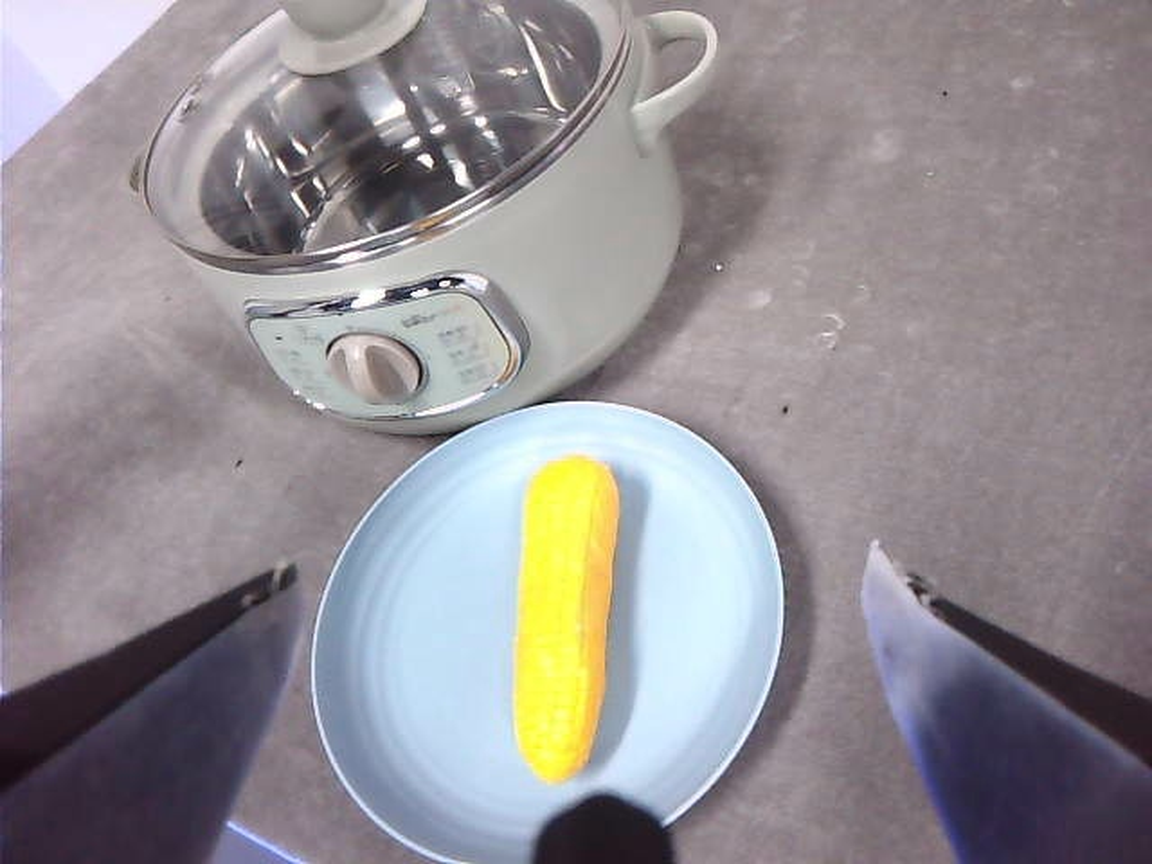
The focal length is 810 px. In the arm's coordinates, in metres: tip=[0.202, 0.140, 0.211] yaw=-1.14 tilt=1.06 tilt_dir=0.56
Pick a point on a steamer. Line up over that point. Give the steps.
Steamer: pixel (594, 234)
Where the gripper would land: (714, 853)
Error right in the image ~ -0.021 m
Error up in the image ~ 0.223 m
Image right, in the arm's axes = (cos(yaw), sin(yaw)) = (cos(-1.14), sin(-1.14)) = (0.418, -0.909)
Image up, in the arm's axes = (-sin(yaw), cos(yaw)) = (0.909, 0.418)
Move = error right * image right + error up * image up = -0.021 * (0.418, -0.909) + 0.223 * (0.909, 0.418) = (0.194, 0.112) m
Goal = tip + move = (0.202, 0.140) + (0.194, 0.112) = (0.396, 0.252) m
Length of the move = sqrt(0.194**2 + 0.112**2) = 0.224 m
Lined up already (within 0.02 m)? 0.224 >= 0.02, so no
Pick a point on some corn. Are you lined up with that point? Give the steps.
Corn: pixel (564, 612)
Where the gripper would land: (714, 853)
Error right in the image ~ -0.047 m
Error up in the image ~ 0.078 m
Image right, in the arm's axes = (cos(yaw), sin(yaw)) = (cos(-1.14), sin(-1.14)) = (0.418, -0.909)
Image up, in the arm's axes = (-sin(yaw), cos(yaw)) = (0.909, 0.418)
Move = error right * image right + error up * image up = -0.047 * (0.418, -0.909) + 0.078 * (0.909, 0.418) = (0.051, 0.075) m
Goal = tip + move = (0.202, 0.140) + (0.051, 0.075) = (0.253, 0.215) m
Length of the move = sqrt(0.051**2 + 0.075**2) = 0.091 m
Lined up (within 0.02 m)? 0.091 >= 0.02, so no
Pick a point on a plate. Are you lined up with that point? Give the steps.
Plate: pixel (701, 594)
Where the gripper would land: (714, 853)
Error right in the image ~ 0.004 m
Error up in the image ~ 0.095 m
Image right, in the arm's axes = (cos(yaw), sin(yaw)) = (cos(-1.14), sin(-1.14)) = (0.418, -0.909)
Image up, in the arm's axes = (-sin(yaw), cos(yaw)) = (0.909, 0.418)
Move = error right * image right + error up * image up = 0.004 * (0.418, -0.909) + 0.095 * (0.909, 0.418) = (0.088, 0.036) m
Goal = tip + move = (0.202, 0.140) + (0.088, 0.036) = (0.290, 0.176) m
Length of the move = sqrt(0.088**2 + 0.036**2) = 0.095 m
Lined up (within 0.02 m)? 0.095 >= 0.02, so no
